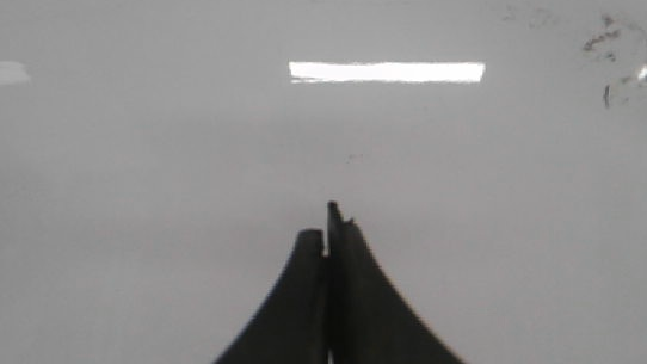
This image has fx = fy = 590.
distance, fingertips to the smudged scatter at pixel <623, 53> (cm): 31
